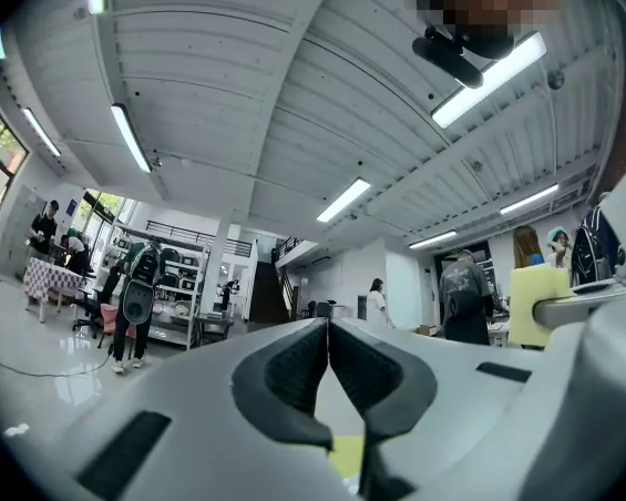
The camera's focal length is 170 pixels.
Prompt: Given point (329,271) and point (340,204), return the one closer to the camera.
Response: point (340,204)

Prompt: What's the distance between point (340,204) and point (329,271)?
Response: 12.2 feet

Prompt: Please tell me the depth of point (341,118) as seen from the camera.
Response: 4.7 feet

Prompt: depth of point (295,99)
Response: 4.2 feet

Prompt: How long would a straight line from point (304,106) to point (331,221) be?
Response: 8.4 feet

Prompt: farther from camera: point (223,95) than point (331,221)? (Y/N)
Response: N

